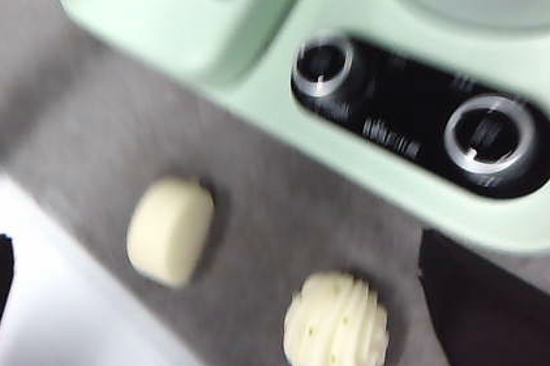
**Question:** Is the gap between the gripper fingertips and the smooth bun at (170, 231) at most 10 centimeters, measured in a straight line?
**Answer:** no

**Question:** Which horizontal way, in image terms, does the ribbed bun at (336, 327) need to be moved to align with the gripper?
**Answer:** left

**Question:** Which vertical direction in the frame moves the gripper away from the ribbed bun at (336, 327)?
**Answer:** up

